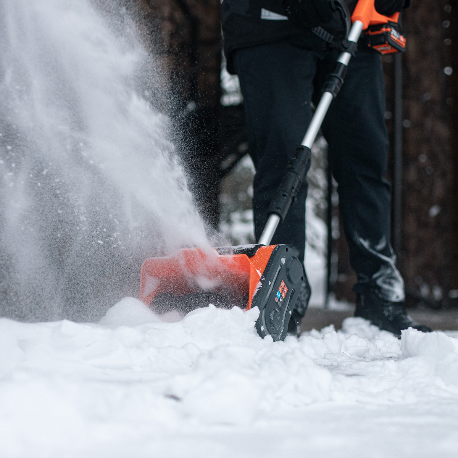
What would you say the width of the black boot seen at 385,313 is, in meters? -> 0.090 meters
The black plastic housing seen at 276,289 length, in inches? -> 9.1 inches
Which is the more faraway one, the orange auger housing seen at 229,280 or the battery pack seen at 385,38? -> the battery pack
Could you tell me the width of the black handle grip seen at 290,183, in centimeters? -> 5.6 centimeters
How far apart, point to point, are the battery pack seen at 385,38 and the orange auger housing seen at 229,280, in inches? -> 42.4 inches
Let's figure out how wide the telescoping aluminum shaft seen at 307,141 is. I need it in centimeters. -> 2.9 centimeters
